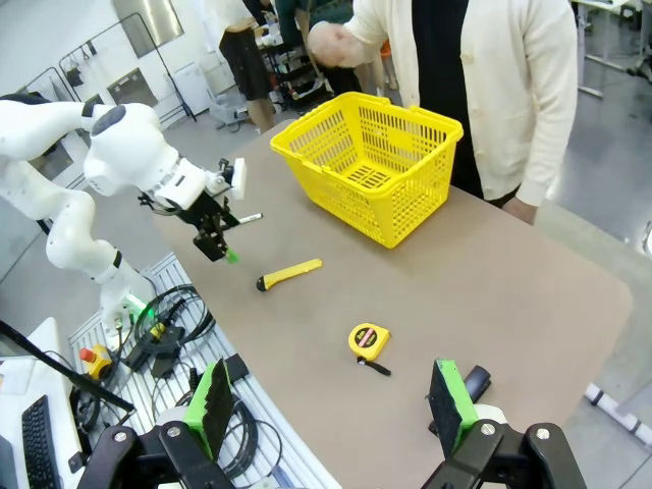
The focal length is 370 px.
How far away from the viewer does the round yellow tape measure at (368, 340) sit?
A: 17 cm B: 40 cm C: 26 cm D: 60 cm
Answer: D
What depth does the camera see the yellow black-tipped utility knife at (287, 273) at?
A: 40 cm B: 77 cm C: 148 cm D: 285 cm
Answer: B
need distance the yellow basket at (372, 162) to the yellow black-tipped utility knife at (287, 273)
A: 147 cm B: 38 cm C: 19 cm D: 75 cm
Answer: B
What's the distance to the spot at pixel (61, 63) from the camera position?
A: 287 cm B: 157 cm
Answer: A
